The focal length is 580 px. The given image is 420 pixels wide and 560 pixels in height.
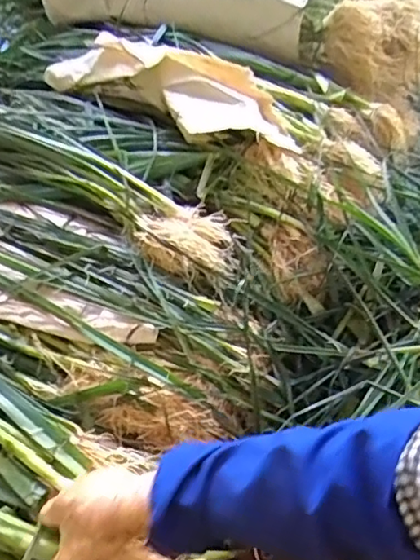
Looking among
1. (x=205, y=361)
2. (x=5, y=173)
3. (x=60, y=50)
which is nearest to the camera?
(x=205, y=361)

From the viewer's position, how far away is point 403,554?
404 mm

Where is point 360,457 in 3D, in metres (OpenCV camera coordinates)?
(0.110, 0.131, 0.411)

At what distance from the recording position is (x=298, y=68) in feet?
3.58

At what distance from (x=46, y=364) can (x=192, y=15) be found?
79.5 cm

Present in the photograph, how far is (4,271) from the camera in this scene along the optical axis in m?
0.75

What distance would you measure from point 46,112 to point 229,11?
390 millimetres

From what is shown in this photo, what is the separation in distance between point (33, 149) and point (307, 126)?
16.86 inches

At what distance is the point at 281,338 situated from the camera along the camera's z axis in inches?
30.88

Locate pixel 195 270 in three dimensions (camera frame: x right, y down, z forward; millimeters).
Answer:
(-18, -12, 762)

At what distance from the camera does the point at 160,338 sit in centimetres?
71.6

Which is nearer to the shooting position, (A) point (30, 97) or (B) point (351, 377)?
(B) point (351, 377)

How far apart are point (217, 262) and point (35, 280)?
0.751 ft

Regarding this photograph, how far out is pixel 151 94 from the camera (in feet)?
3.15

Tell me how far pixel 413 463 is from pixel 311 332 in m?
0.42

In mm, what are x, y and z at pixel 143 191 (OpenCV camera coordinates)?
(-89, -120, 811)

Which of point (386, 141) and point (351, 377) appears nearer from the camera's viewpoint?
point (351, 377)

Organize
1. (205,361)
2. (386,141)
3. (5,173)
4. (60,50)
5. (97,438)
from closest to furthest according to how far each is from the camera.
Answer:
1. (97,438)
2. (205,361)
3. (5,173)
4. (386,141)
5. (60,50)

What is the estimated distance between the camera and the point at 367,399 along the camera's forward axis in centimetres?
73.3

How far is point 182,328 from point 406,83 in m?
0.72

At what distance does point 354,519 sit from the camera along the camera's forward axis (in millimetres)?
414

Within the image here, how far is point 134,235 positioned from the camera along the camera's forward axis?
2.539ft

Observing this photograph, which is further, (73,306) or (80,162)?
(80,162)
